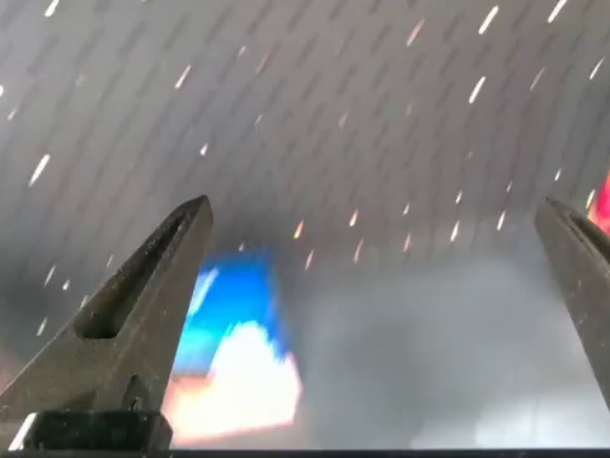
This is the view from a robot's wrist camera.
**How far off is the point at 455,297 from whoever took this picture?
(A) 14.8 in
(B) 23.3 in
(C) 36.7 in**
A

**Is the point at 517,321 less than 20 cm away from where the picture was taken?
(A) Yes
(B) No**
B

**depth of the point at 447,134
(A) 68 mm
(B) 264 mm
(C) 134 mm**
B

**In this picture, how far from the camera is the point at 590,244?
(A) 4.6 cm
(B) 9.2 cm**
B

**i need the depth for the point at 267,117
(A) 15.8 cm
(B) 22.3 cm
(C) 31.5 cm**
B

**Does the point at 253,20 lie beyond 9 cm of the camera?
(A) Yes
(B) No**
A

